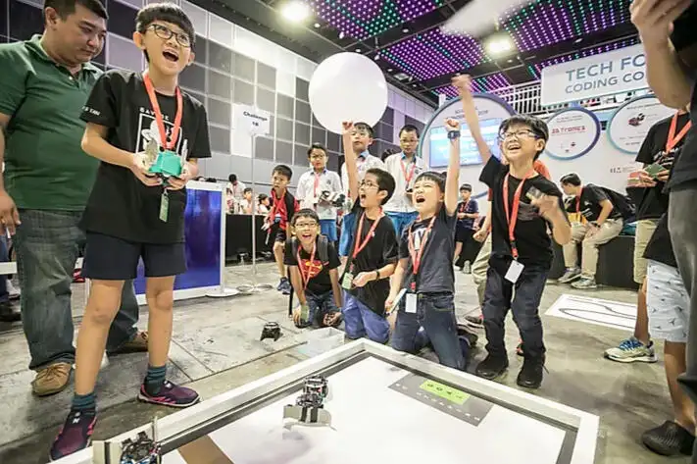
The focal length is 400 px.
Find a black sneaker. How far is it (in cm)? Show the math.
Location: (74, 434)
Endpoints: (51, 460), (93, 411)
Size in the image = sqrt((93 - 51)**2 + (460 - 411)**2) = 65 px
Actual size ~ 19.0 cm
Distance from the camera = focal length * actual size / size in the image = 400 * 19.0 / 65 = 116.9 cm
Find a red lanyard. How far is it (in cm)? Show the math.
Location: (514, 210)
Endpoints: (510, 174), (513, 258)
Size in the image = sqrt((513 - 510)**2 + (258 - 174)**2) = 84 px
Actual size ~ 35.5 cm
Distance from the camera = focal length * actual size / size in the image = 400 * 35.5 / 84 = 169.0 cm
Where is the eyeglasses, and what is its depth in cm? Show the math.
Location: (170, 33)
Endpoints: (149, 26), (190, 42)
Size in the image = sqrt((190 - 149)**2 + (42 - 26)**2) = 44 px
Actual size ~ 13.9 cm
Distance from the camera = focal length * actual size / size in the image = 400 * 13.9 / 44 = 126.4 cm
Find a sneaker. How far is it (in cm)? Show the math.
Location: (171, 395)
Endpoints: (138, 393), (200, 397)
Size in the image = sqrt((200 - 138)**2 + (397 - 393)**2) = 62 px
Actual size ~ 22.2 cm
Distance from the camera = focal length * actual size / size in the image = 400 * 22.2 / 62 = 143.2 cm
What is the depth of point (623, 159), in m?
4.757
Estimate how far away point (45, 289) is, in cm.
150.3
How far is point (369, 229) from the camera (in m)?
2.192
